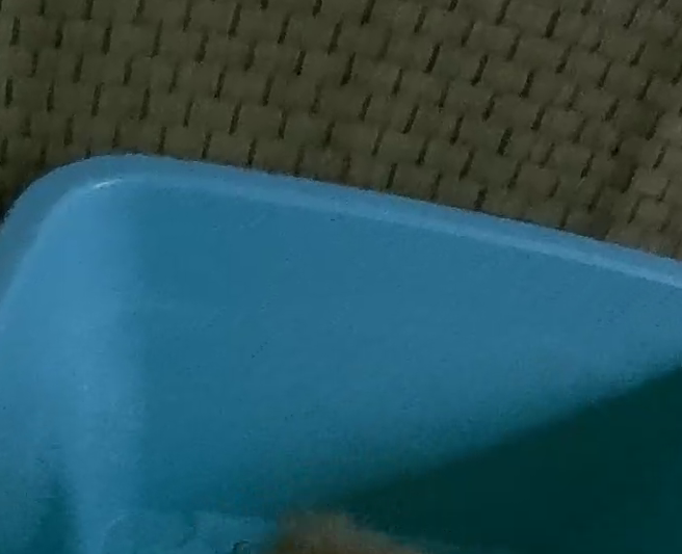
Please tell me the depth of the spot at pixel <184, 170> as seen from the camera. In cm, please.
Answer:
around 21.2 cm
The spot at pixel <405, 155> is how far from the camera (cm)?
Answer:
around 28.4 cm
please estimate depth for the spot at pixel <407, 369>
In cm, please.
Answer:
around 24.9 cm
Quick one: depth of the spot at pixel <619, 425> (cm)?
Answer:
around 26.3 cm
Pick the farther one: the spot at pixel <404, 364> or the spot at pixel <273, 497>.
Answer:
the spot at pixel <273, 497>
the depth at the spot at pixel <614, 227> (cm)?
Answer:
around 29.5 cm
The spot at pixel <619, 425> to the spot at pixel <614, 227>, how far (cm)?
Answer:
around 8.0 cm
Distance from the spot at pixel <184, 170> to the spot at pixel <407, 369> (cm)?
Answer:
around 9.5 cm
